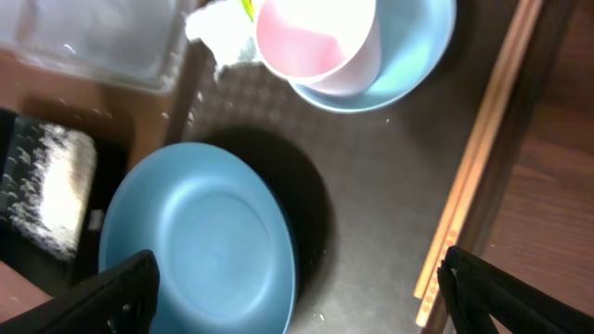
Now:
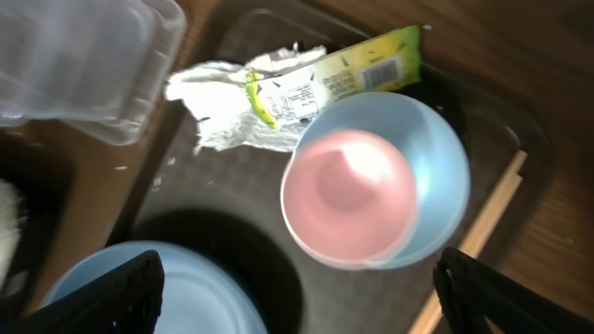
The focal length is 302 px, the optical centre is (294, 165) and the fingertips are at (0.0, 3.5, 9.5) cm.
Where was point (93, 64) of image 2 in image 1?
[139, 32]
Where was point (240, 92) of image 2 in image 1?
[238, 5]
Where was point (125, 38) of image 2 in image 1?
[158, 7]
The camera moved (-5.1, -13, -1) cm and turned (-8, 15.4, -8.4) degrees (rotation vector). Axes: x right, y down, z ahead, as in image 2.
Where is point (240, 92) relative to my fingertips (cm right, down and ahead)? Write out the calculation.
Match in image 1: (238, 5)
Lens distortion: small
Without the rotation = (238, 5) rotated by (8, -15.4, 8.4) degrees = (170, -86)
Shift in y = -86 - 92 = -178 px
Pixels from centre = -86 - 165 = -251 px
Depth = (focal length · move down - pixels from centre · move ahead) / shift = (302 · (-13) - (-251) · (-1)) / (-178) = (-3926 - 251) / (-178) = -4177 / (-178) = 23.5 cm
Right of the camera = (x - centre x) · depth / focal length = (240 - 294) · 23.5 / 302 = -4.2 cm
Down from the camera = (y - centre y) · depth / focal length = (92 - 165) · 23.5 / 302 = -5.7 cm
From the fingertips = (right, down, depth) - fingertips = (-4.2, -5.7, 23.5) - (0.0, 3.5, 9.5) = (-4.2, -9.2, 14.0) cm
Between the fingers? no
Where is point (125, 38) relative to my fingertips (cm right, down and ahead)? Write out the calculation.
Match in image 1: (158, 7)
Lens distortion: small
Without the rotation = (158, 7) rotated by (8, -15.4, 8.4) degrees = (59, -120)
Shift in y = -120 - 38 = -158 px
Pixels from centre = -120 - 165 = -285 px
Depth = (focal length · move down - pixels from centre · move ahead) / shift = (302 · (-13) - (-285) · (-1)) / (-158) = (-3926 - 285) / (-158) = -4211 / (-158) = 26.7 cm
Right of the camera ≈ -15.1 cm
Down from the camera ≈ -11.4 cm
From the fingertips = (right, down, depth) - fingertips = (-15.1, -11.4, 26.7) - (0.0, 3.5, 9.5) = (-15.1, -14.9, 17.2) cm
Between the fingers? no
